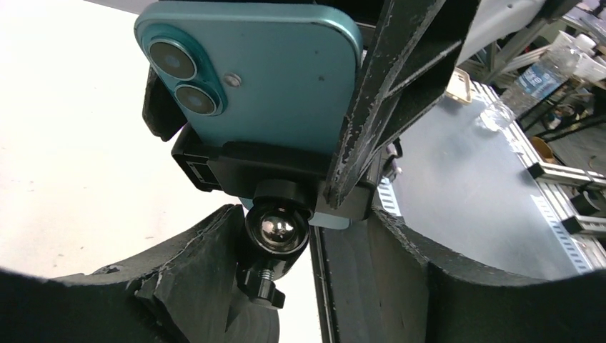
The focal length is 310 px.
**Question:** Give the depth of the point at (445, 139) relative to the camera.
**Answer:** 0.597 m

**Question:** distance camera the point at (414, 312)
**Answer:** 0.085 m

**Question:** What's the range from the camera to the point at (342, 251)?
**Answer:** 0.374 m

